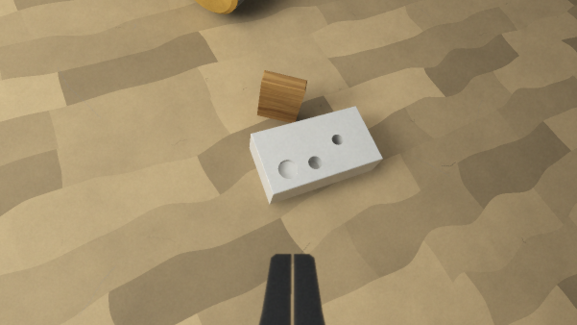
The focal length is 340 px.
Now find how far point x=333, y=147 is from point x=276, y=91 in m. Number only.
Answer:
0.064
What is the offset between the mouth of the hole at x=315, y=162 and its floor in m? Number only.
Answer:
0.010
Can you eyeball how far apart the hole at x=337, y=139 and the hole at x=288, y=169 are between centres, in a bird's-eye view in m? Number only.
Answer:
0.049
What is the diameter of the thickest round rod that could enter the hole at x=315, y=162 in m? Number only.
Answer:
0.011
